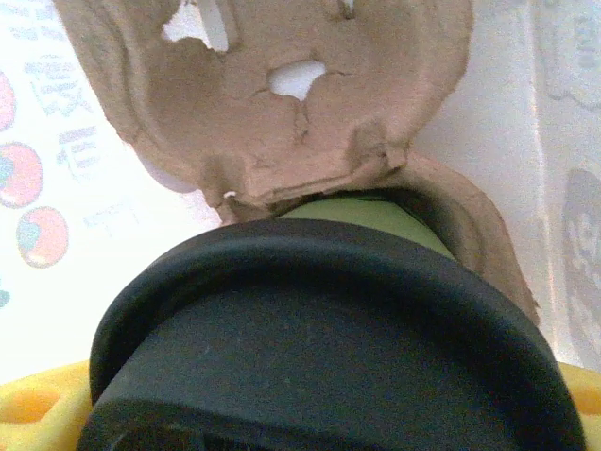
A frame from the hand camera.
I want to know how far point (x=501, y=56) is from point (x=393, y=95). [cm] Just the number. 4.1
How far off is point (x=186, y=150) from whoever took this picture in cm? Just the number. 12.5
Find a brown pulp tray. Give the pixel, then the depth in cm. (x=282, y=102), 13.7 centimeters
